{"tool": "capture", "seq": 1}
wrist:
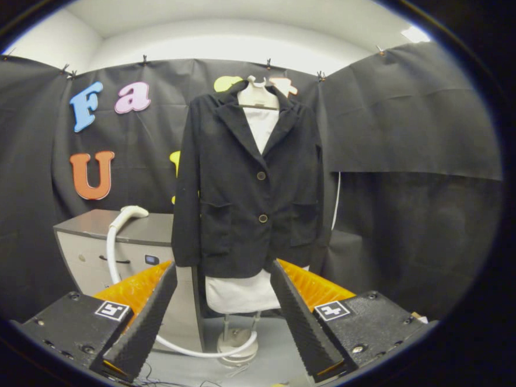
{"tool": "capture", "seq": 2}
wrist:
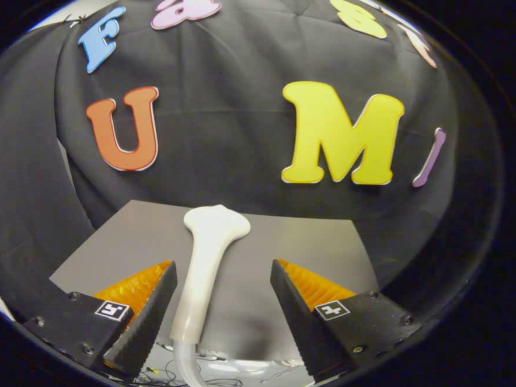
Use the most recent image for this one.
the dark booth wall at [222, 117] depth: 428 millimetres
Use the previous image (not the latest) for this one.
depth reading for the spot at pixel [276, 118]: 533 millimetres
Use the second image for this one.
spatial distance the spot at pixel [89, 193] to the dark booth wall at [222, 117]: 648 millimetres
